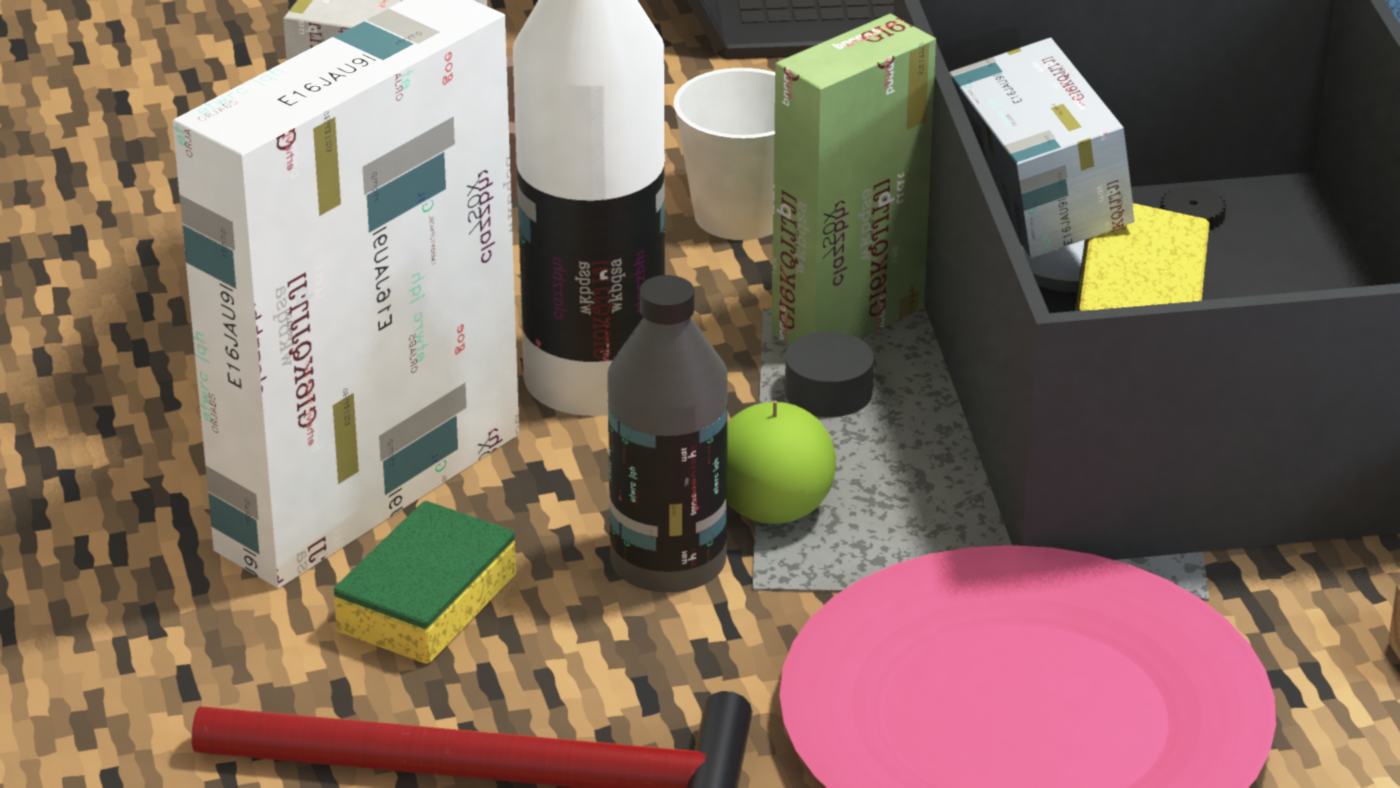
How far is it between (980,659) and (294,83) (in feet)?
1.617

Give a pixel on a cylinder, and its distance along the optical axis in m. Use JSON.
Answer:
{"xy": [829, 374], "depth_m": 2.195}

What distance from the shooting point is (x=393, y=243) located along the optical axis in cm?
202.7

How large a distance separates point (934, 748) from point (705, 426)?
221 mm

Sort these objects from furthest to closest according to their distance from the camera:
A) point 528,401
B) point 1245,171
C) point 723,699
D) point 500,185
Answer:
point 1245,171 > point 528,401 > point 500,185 > point 723,699

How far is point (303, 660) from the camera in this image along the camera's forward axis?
201.6 centimetres

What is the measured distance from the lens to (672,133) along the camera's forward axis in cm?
248.2

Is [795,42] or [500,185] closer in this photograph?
[500,185]

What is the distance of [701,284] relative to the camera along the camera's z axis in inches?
91.65

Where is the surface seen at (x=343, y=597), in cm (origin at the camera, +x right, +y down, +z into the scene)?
(-19.9, 11.3, 201.6)

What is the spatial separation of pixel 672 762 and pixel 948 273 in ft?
1.449

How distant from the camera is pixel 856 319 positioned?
2.261 meters

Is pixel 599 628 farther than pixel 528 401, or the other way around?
pixel 528 401

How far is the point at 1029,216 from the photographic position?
87.92 inches

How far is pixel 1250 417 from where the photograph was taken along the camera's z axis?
2.044 meters

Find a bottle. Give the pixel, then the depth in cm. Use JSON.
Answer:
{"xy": [667, 446], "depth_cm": 200.7}

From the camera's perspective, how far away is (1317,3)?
2356 millimetres

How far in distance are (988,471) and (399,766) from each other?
1.401ft

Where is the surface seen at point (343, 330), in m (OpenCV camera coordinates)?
(-0.199, -0.036, 2.023)
